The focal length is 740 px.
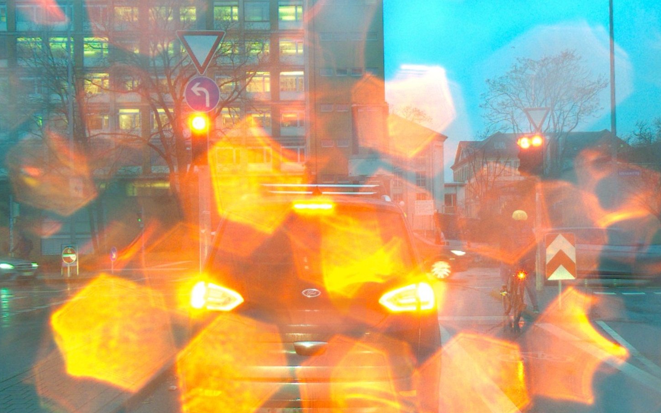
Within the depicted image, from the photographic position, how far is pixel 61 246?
28.7m

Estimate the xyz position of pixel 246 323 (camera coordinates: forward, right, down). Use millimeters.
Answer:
(4615, -524, 701)

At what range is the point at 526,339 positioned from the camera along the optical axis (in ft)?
39.9

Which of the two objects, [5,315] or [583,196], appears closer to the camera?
[583,196]

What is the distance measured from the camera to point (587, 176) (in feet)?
49.6

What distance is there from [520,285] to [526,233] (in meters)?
0.86

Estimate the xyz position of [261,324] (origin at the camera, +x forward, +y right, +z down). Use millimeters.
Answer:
(4687, -436, 716)

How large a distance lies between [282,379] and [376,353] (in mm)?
606

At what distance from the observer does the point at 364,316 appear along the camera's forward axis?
4722 mm

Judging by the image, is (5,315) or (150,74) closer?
(150,74)

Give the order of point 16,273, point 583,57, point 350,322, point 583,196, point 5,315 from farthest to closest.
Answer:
1. point 5,315
2. point 16,273
3. point 583,57
4. point 583,196
5. point 350,322

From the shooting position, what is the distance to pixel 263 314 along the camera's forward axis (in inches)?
184

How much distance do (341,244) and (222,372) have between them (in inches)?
42.4

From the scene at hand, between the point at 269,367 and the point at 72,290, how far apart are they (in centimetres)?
2613

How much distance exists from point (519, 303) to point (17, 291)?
71.6ft

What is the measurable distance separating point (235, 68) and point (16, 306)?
62.9 ft

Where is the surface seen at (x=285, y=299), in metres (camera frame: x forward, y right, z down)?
(4.71, -0.28, 0.57)

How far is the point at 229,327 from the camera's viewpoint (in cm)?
461

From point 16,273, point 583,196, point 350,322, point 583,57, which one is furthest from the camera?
point 16,273

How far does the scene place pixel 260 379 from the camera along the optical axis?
15.2 ft

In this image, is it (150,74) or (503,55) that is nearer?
(150,74)

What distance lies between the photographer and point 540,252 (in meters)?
12.3

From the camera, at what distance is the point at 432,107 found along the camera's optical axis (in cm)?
1579
